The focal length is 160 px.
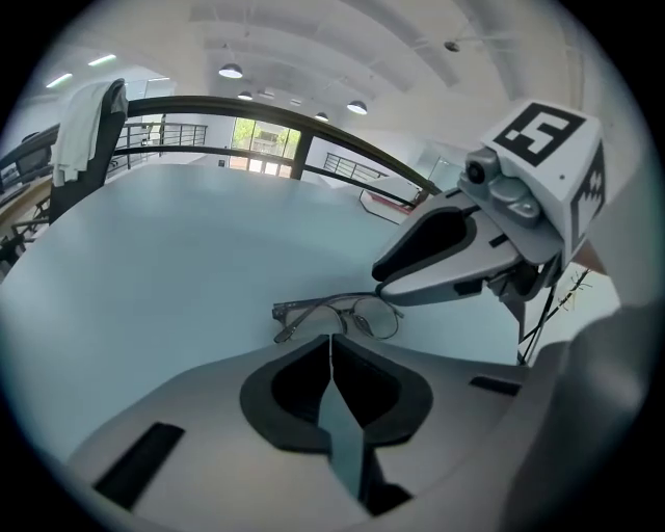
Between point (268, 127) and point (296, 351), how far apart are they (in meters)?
6.955

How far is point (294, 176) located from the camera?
0.747m

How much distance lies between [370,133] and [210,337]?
6153 mm

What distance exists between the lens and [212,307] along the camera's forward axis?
121mm

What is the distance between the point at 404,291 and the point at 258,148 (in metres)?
7.069

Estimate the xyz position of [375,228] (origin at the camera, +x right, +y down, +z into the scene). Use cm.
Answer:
(12.8, -9.0, 42.9)

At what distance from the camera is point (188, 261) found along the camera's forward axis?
0.144m

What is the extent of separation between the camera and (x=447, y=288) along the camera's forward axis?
93 mm

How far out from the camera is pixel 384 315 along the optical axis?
0.584 ft

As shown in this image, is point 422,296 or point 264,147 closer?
point 422,296

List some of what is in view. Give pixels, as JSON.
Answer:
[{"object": "glasses", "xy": [335, 314]}]

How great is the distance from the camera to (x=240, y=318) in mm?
124

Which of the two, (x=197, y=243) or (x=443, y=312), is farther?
(x=443, y=312)

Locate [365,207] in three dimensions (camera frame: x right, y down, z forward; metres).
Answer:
(0.132, -0.200, 0.568)

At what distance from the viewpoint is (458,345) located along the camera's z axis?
0.561 feet

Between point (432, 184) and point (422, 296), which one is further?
point (432, 184)

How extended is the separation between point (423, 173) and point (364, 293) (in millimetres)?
5362

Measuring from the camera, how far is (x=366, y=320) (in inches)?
6.43
